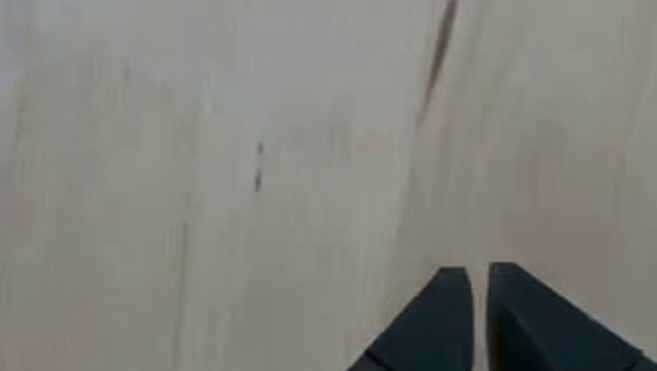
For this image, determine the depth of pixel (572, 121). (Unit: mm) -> 151 mm, roughly.
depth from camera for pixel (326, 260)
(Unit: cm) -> I'd say 15.9 cm.
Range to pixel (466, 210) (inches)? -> It's about 6.1 in away.
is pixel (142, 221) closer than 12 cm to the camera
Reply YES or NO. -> NO
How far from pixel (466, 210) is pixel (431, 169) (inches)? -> About 0.5 in.
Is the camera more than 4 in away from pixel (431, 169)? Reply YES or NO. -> YES
